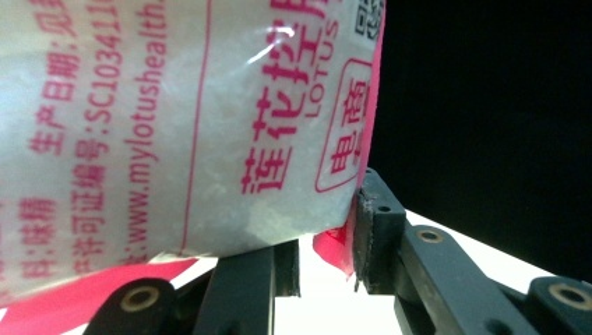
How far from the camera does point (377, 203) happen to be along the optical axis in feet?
0.25

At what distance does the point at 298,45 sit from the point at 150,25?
0.078 ft

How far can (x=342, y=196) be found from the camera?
0.07m

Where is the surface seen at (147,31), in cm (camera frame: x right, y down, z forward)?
(-2.3, -2.1, 4.6)

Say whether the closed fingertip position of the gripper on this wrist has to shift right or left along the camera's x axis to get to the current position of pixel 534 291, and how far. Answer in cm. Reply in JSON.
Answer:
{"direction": "right", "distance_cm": 3.5}

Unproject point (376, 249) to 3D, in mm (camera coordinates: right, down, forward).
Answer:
(20, 20, 75)

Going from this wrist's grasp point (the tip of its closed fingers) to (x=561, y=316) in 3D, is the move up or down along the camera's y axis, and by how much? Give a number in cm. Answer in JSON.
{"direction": "down", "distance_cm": 1.8}

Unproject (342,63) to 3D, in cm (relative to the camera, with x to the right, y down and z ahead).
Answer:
(0.9, -2.0, 5.9)

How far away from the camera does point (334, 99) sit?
0.06 meters

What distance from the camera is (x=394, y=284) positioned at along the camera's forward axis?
7.8cm

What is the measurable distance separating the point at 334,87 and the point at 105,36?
39mm

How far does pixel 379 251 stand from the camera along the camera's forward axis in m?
0.07

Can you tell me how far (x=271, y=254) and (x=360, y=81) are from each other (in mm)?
42

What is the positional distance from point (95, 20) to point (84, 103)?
1.3 centimetres

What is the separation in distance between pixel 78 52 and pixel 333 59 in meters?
0.04

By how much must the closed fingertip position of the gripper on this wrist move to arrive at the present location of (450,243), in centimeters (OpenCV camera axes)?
(2.6, 1.0, -4.4)

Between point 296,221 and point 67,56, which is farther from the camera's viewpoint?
point 296,221

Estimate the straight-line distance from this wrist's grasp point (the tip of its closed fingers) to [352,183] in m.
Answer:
0.04

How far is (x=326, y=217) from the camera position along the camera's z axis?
74 mm

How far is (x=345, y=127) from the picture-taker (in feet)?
0.22

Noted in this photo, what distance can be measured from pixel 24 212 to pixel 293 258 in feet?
0.17

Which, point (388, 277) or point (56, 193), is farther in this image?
point (388, 277)

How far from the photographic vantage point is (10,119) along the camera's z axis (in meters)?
0.04

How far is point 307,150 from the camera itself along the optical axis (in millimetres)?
63
